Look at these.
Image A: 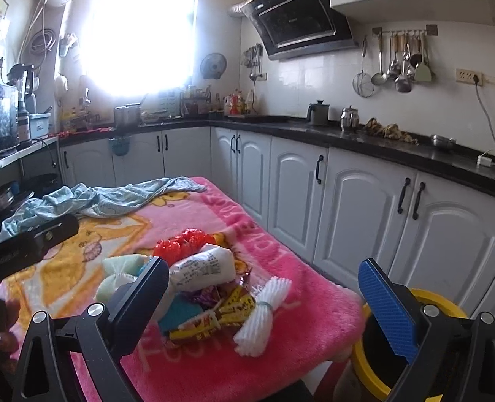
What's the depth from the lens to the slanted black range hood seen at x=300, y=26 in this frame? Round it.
About 128 cm
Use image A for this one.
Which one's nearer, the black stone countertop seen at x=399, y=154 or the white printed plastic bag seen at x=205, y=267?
The white printed plastic bag
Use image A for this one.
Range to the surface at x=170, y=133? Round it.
About 172 cm
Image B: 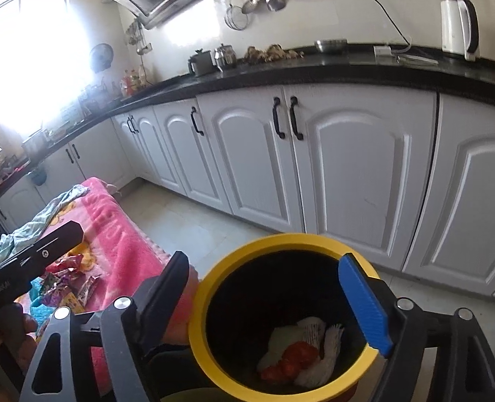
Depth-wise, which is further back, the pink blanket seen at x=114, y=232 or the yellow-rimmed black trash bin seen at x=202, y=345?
The pink blanket
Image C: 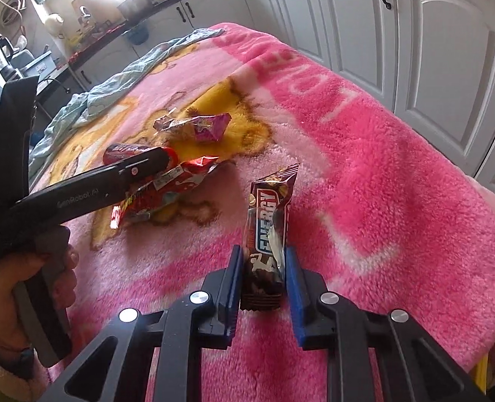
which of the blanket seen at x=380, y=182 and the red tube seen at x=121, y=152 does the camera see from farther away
The red tube
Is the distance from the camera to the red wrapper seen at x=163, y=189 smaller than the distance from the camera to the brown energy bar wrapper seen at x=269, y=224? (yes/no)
No
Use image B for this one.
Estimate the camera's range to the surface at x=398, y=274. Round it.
About 68 cm
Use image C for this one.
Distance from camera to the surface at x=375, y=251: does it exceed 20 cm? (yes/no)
No
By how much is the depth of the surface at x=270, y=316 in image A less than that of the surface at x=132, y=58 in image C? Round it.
93 cm
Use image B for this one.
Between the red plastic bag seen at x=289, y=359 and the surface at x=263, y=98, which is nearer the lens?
The red plastic bag seen at x=289, y=359
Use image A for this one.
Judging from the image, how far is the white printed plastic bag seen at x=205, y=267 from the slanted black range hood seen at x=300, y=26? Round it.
About 170 cm
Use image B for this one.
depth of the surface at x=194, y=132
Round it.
About 95 cm
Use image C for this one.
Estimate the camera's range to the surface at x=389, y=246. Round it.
About 10 cm
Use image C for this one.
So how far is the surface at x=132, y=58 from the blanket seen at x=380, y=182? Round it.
About 166 cm
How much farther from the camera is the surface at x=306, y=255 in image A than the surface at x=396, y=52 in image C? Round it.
65 cm
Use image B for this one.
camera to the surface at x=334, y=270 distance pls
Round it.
About 35 cm
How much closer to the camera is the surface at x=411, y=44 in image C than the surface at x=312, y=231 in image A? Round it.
66 cm
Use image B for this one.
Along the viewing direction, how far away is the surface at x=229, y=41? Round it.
About 117 cm
